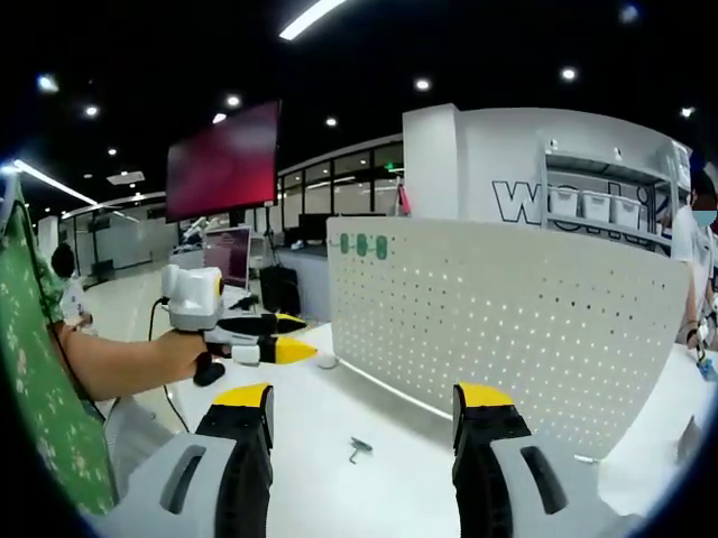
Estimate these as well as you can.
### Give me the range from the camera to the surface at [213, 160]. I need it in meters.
0.627m

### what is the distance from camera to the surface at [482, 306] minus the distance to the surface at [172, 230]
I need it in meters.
-3.778m

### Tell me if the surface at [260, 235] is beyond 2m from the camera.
yep

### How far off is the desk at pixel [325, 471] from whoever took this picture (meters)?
0.282m

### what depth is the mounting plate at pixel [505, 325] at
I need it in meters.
0.297m

